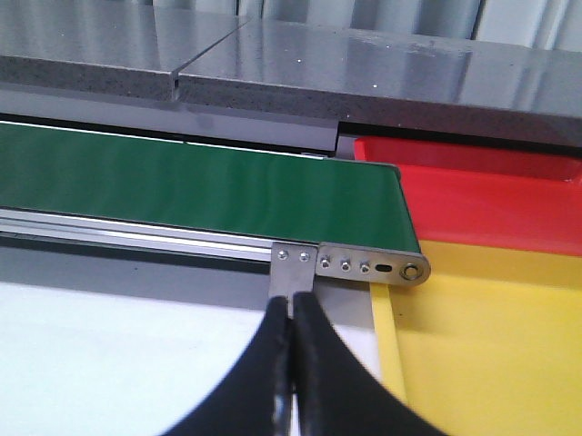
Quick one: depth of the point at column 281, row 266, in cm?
Maybe 33.0 centimeters.
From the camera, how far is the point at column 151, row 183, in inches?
It's 14.9 inches away.
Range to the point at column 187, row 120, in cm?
About 63.3 centimeters.
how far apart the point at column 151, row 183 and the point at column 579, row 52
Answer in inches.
Looks like 43.9 inches.
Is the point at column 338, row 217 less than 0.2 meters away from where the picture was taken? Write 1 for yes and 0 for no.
0
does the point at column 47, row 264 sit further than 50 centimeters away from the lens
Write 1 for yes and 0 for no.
0
